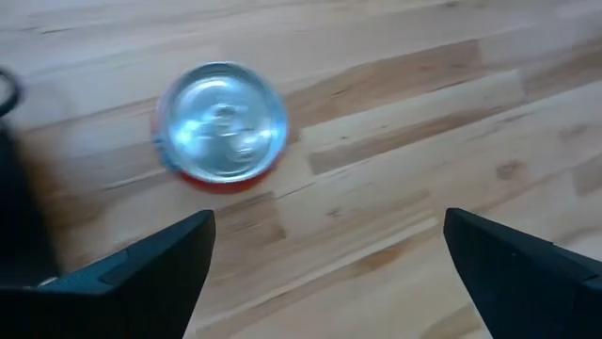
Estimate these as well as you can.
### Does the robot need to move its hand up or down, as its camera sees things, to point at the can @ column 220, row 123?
Up.

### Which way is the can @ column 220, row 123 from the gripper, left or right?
Left.

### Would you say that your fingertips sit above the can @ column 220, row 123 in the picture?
No.

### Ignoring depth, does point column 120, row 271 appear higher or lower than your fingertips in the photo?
Lower.

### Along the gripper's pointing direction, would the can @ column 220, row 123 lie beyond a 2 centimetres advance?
Yes.

